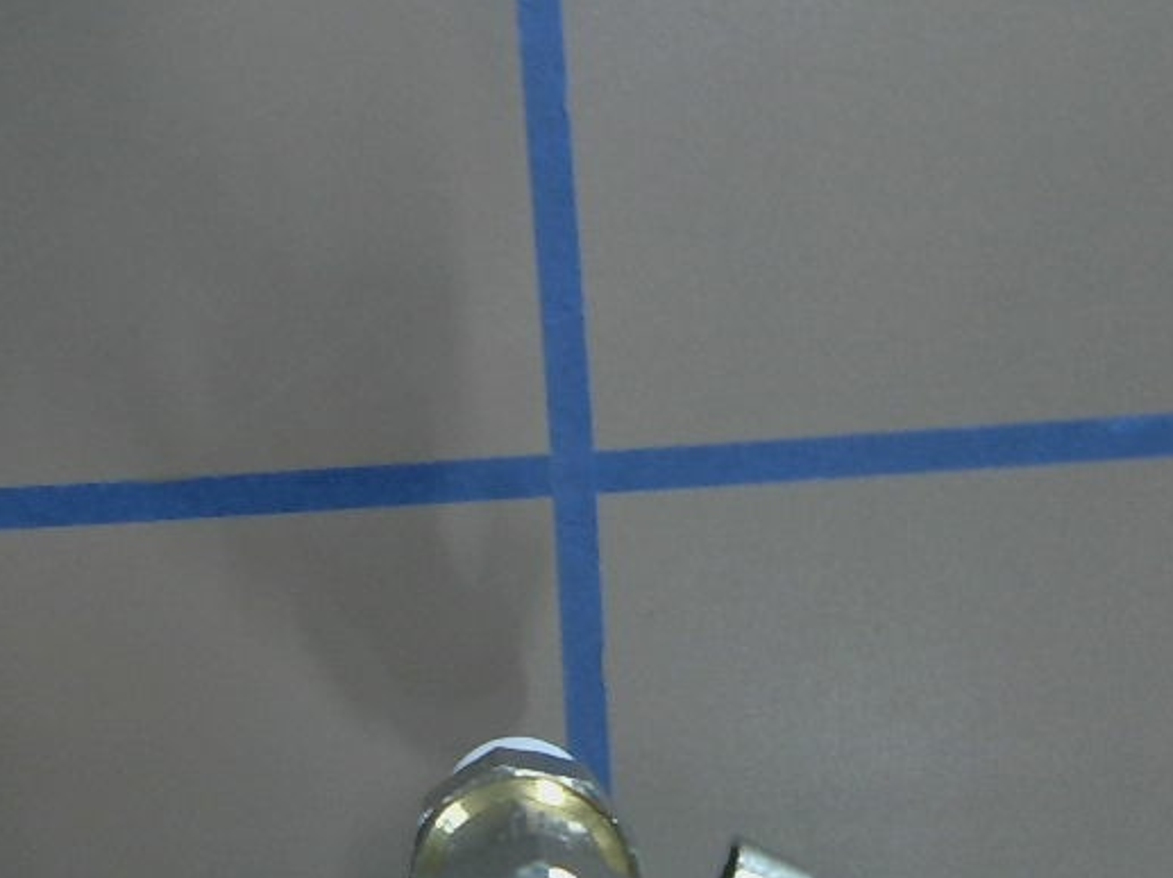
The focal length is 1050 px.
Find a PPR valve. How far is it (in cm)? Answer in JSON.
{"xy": [525, 851], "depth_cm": 17.7}
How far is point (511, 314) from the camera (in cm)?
24.1
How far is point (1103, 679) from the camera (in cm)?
24.2
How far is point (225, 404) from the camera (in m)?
0.244
